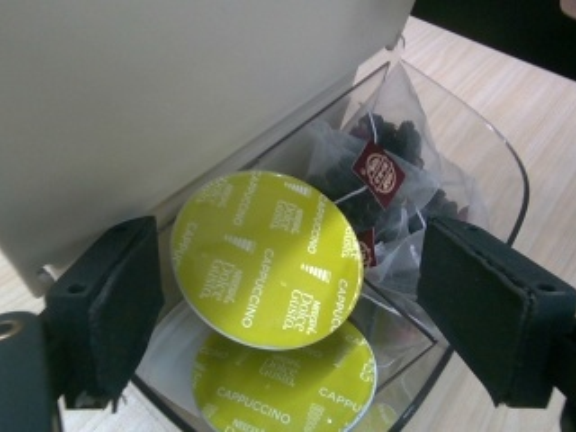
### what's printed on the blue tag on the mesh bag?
The tag on the mesh bag is dark red with pale printing, not blue.

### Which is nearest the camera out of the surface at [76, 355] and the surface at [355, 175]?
The surface at [76, 355]

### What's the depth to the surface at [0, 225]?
7 cm

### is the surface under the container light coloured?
Yes, it's a pale wood-look surface.

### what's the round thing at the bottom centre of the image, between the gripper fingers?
It's a Nescafé Dolce Gusto cappuccino capsule with a yellow-green foil top.

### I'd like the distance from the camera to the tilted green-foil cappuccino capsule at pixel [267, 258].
9 cm

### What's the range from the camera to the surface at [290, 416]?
10 cm

